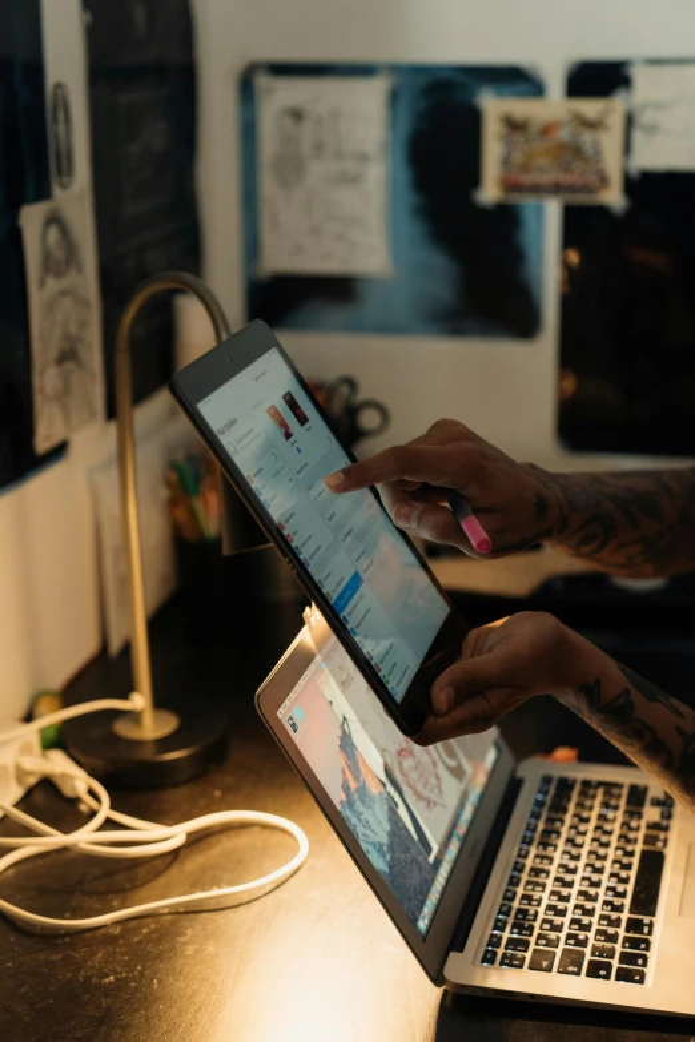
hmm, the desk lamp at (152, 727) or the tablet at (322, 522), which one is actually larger The desk lamp
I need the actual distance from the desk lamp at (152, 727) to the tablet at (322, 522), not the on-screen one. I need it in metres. Approximately 0.36 metres
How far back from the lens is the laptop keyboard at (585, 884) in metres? Approximately 1.38 metres
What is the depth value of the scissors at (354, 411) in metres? Approximately 1.96 metres
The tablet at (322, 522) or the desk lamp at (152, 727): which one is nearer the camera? The tablet
